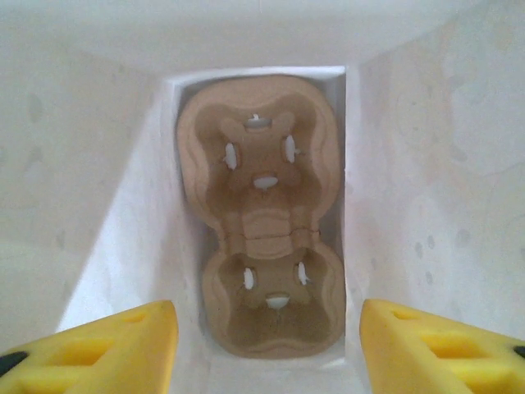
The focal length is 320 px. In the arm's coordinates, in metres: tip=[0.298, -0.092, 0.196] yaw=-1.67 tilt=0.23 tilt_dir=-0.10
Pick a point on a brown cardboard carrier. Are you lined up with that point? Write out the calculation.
Brown cardboard carrier: pixel (262, 213)
Where the gripper would land: (267, 202)
Offset right in the image: about -0.003 m
Offset up in the image: about -0.006 m
Image right, in the arm's axes = (cos(yaw), sin(yaw)) = (cos(-1.67), sin(-1.67)) = (-0.099, -0.995)
Image up, in the arm's axes = (-sin(yaw), cos(yaw)) = (0.995, -0.099)
Move = offset right * image right + offset up * image up = -0.003 * (-0.099, -0.995) + (-0.006) * (0.995, -0.099) = (-0.006, 0.004) m
New position = tip + move = (0.298, -0.092) + (-0.006, 0.004) = (0.292, -0.088) m
Length of the move = sqrt((-0.006)^2 + 0.004^2) = 0.007 m
Lined up (within 0.02 m)? 0.007 < 0.02, so yes
